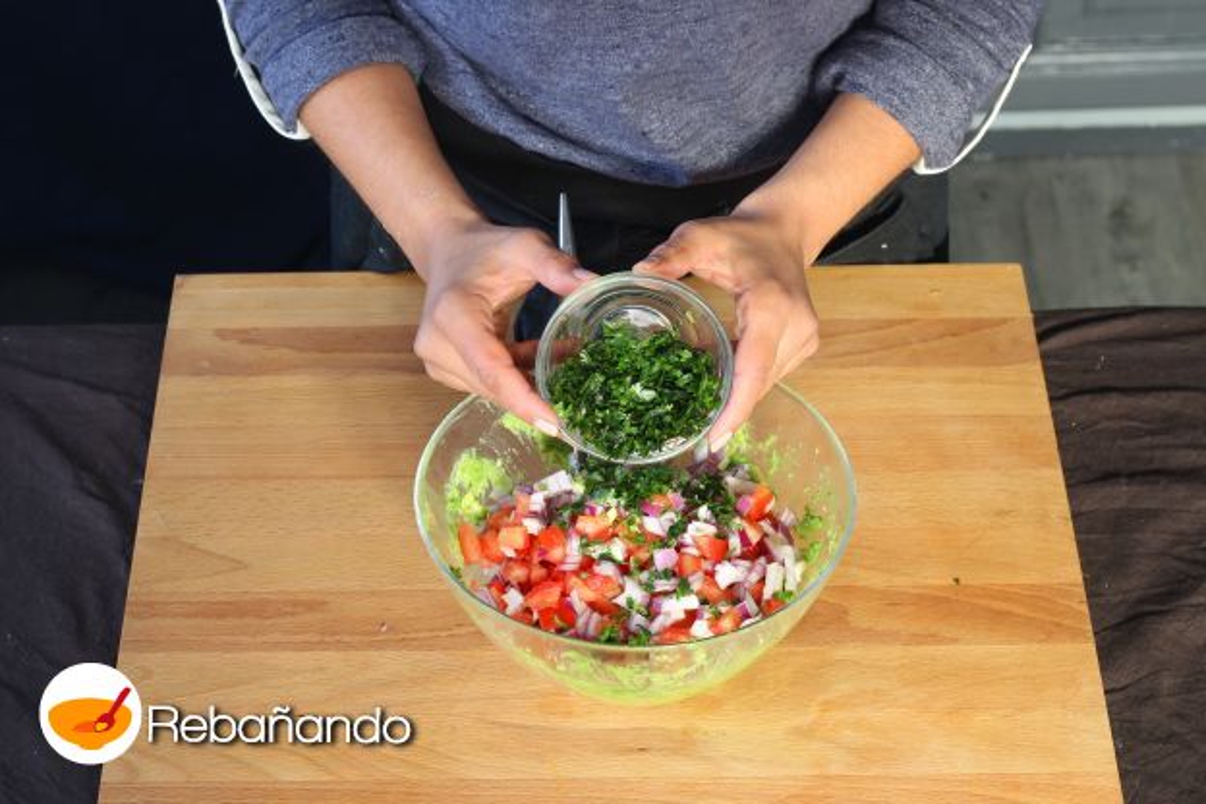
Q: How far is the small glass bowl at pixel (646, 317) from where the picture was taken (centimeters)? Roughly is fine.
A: 109 cm
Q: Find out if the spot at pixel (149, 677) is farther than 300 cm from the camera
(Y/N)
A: N
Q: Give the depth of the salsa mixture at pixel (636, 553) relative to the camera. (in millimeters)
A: 1093 mm
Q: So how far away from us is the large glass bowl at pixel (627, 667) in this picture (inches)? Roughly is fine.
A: 41 in
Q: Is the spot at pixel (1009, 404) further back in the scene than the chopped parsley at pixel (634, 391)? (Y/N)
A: Y
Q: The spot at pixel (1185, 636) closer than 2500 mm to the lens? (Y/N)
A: Y
